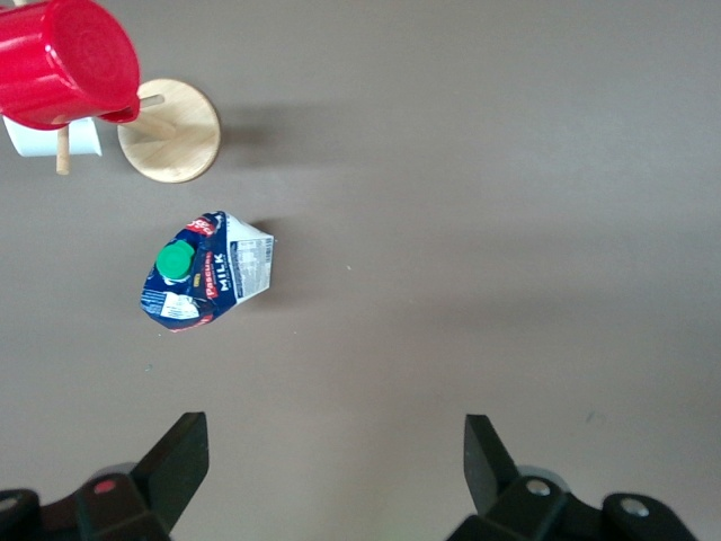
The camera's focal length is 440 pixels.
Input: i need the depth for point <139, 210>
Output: 22.4 inches
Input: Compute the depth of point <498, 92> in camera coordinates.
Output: 21.5 inches
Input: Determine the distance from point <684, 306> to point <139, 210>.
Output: 29.3 inches
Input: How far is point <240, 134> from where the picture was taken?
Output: 21.8 inches
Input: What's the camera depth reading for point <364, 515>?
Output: 25.3 inches
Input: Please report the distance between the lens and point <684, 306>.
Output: 23.4 inches
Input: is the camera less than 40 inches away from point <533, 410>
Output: yes
